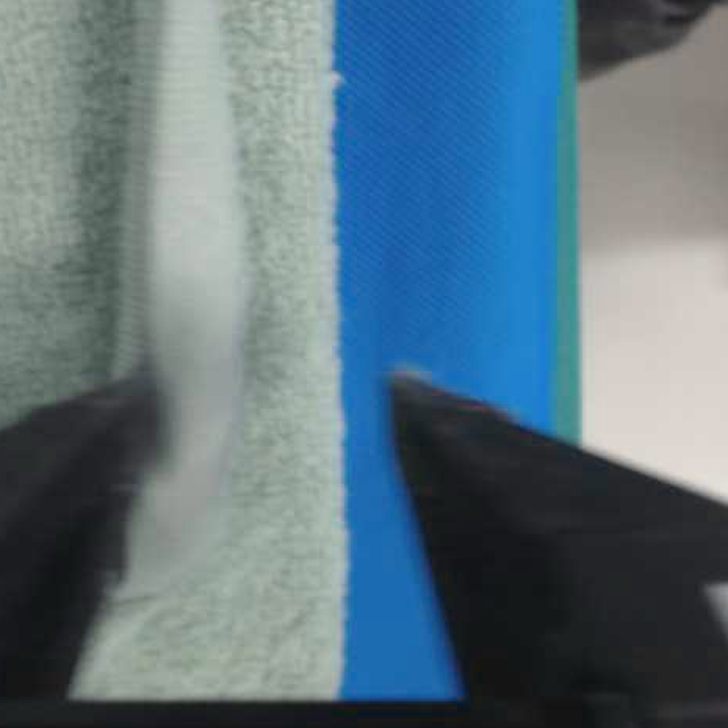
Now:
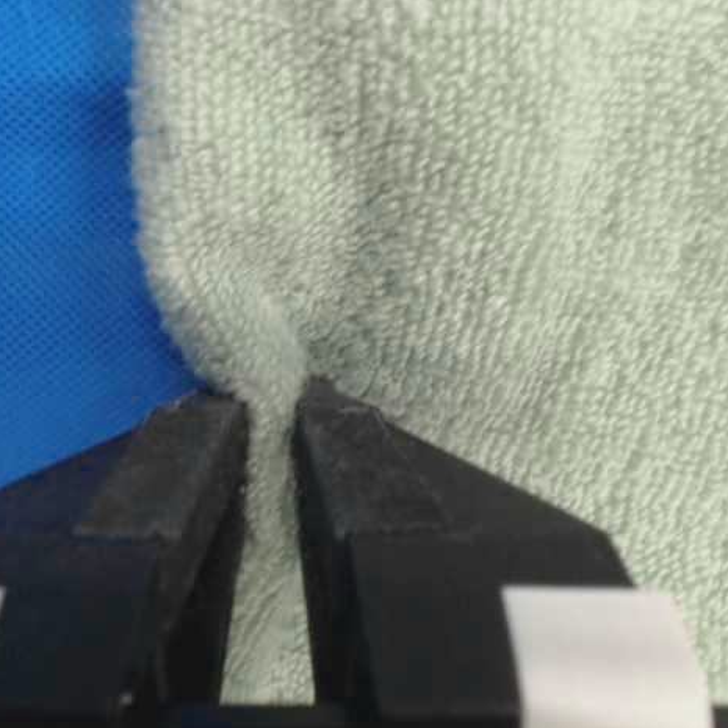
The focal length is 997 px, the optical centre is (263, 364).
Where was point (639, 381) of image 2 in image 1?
out of view
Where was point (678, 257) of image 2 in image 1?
out of view
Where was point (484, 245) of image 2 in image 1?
out of view
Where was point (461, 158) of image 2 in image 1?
out of view
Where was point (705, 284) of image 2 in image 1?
out of view
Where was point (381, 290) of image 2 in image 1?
out of view
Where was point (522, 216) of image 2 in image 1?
out of view
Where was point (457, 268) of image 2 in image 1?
out of view
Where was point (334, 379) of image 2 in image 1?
out of view
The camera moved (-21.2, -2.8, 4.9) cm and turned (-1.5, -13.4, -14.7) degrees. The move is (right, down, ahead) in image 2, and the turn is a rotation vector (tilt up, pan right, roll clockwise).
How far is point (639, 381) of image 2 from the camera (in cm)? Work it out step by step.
Same point in image 1: out of view, so can't triangulate
Depth ~ 13.9 cm
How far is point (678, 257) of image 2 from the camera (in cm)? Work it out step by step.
Same point in image 1: out of view, so can't triangulate
Depth ~ 13.5 cm
